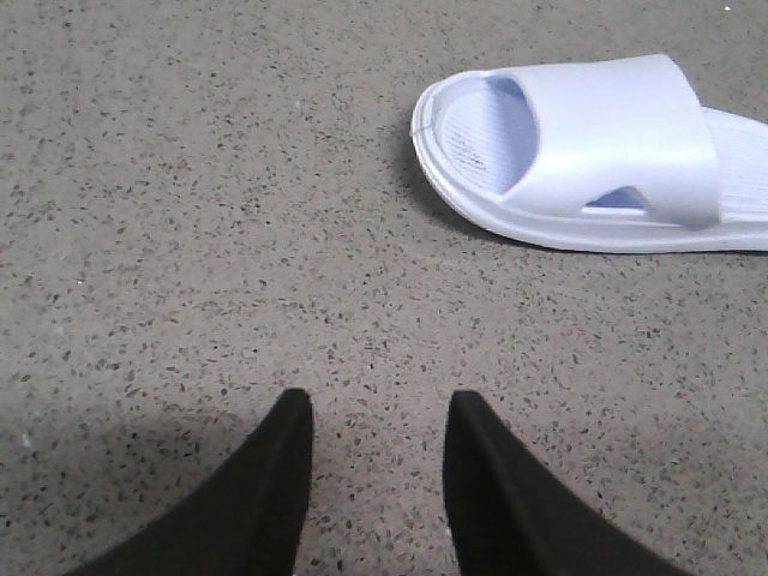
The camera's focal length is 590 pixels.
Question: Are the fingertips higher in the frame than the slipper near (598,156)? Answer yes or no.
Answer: no

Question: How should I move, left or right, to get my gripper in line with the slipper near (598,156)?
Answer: right

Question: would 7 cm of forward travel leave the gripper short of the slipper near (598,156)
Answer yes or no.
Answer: yes

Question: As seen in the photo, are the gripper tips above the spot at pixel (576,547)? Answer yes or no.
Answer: yes

